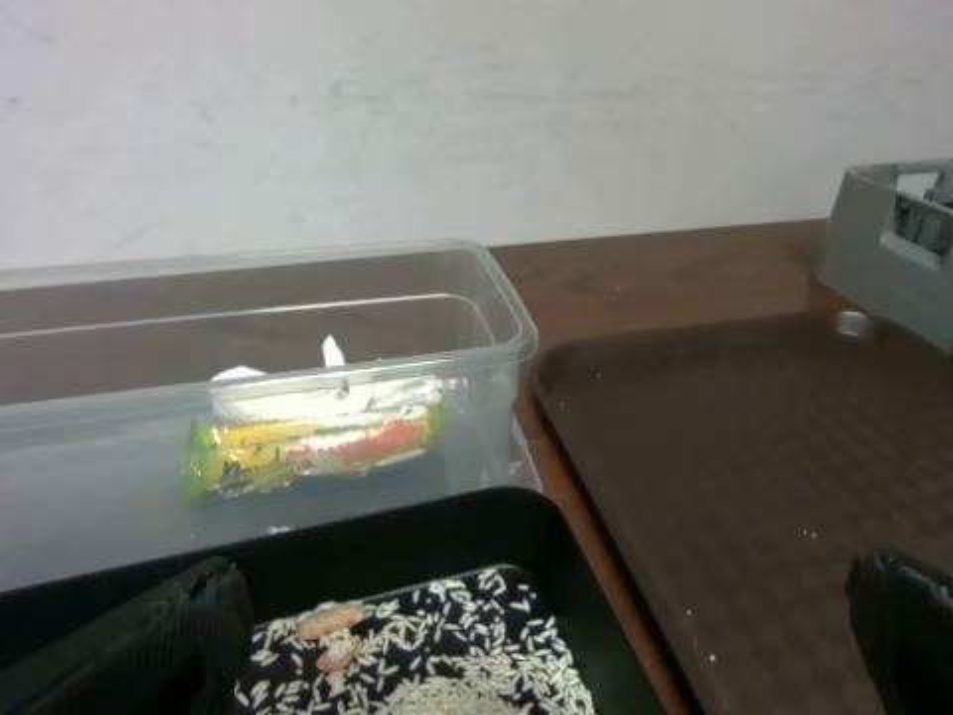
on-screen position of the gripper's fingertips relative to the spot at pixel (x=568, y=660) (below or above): above
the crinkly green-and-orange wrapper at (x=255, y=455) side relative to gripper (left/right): left
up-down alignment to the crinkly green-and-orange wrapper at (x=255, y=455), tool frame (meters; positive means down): 0.077
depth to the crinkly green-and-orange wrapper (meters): 0.259
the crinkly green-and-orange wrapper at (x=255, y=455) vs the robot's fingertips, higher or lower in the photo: higher
